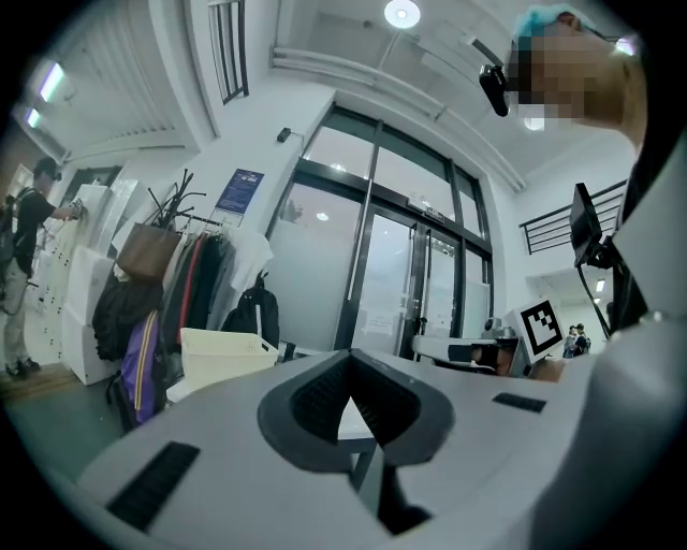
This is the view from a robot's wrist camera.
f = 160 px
Would you say point <385, 217> is behind point <403, 146>, depth-wise, from the camera's view? Answer: no
Tell me how far into the scene point <222, 212> sits, measured from the camera. I need it in meters. Answer: 1.12
Point <391, 222> — depth in meters? Answer: 1.97
Depth estimate for point <264, 350>, please. I need it in meters. Answer: 0.66
quick q: point <395, 233> farther from cam than point <293, 318>? Answer: yes
Distance of point <385, 217> relative to point <395, 233> in meters? Answer: 0.24
